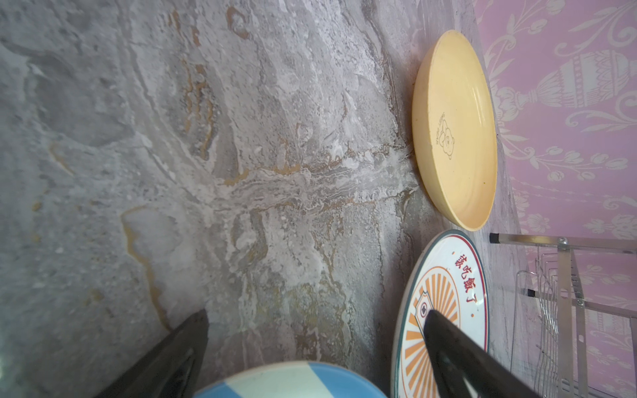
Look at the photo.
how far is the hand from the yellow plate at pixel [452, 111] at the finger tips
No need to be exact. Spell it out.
Two hundred ninety millimetres.
